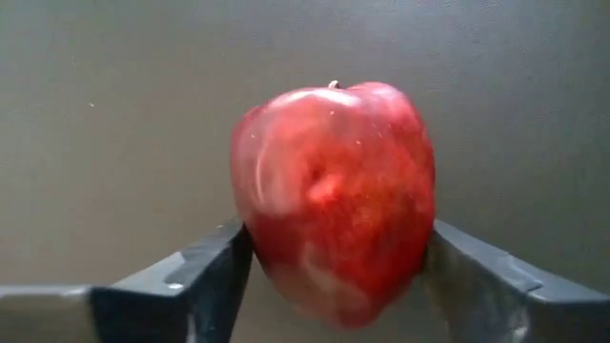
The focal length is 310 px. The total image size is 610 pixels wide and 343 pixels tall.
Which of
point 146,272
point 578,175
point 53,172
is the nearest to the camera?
point 146,272

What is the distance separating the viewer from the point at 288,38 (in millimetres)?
149

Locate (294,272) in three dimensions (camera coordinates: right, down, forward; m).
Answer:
(-0.003, 0.027, 0.084)

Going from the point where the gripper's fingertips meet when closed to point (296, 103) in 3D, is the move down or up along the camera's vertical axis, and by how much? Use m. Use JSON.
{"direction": "up", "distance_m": 0.038}

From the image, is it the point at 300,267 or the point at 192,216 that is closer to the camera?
the point at 300,267

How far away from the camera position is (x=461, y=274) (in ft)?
0.252

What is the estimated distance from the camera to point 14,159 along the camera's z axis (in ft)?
0.487

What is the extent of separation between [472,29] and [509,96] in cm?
3.6

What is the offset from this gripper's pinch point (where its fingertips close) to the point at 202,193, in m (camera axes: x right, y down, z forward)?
(-0.057, -0.010, 0.028)

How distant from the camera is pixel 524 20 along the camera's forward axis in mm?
140

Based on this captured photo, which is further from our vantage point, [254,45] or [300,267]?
[254,45]

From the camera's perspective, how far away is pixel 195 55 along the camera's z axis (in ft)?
0.495

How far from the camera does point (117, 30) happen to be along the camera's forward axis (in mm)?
158

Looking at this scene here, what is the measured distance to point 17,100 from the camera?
15.5 cm

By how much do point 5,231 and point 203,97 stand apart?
110 mm

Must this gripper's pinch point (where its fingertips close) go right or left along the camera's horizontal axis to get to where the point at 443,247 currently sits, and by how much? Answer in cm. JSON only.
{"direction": "right", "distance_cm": 2.7}

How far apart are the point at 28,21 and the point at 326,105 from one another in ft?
0.613

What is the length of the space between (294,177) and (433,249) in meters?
0.047

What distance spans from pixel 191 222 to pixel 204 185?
0.017m

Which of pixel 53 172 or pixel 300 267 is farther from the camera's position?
pixel 53 172

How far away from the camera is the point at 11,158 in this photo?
0.487ft

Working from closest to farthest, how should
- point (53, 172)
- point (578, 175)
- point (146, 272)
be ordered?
1. point (146, 272)
2. point (578, 175)
3. point (53, 172)

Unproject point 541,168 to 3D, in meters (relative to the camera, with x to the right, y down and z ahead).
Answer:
(0.097, -0.003, 0.127)

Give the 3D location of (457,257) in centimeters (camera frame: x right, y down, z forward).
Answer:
(3.8, 2.1, 7.8)

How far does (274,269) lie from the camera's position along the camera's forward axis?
8.8 cm

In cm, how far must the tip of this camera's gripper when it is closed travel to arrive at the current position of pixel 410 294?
4.4

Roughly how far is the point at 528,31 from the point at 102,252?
21.6 cm
